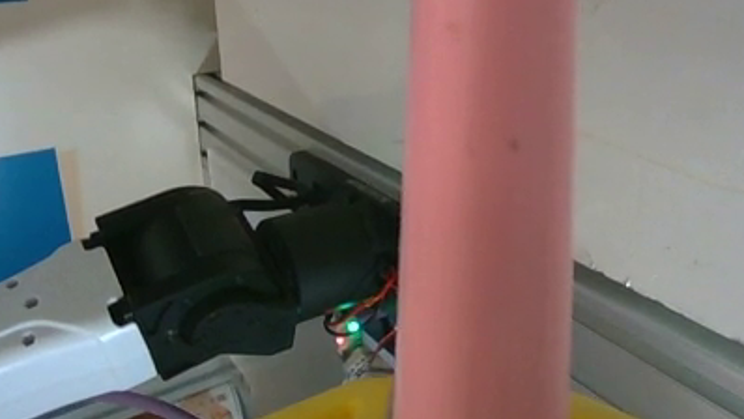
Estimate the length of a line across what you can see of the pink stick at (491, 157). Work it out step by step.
Actual size ≈ 1.4 cm
Opposite edges: (406, 155), (573, 159)
Size in the image = sqrt((573 - 406)^2 + (159 - 155)^2) = 167 px
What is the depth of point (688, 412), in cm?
27.6
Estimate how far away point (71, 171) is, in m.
0.629
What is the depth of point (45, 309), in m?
0.328
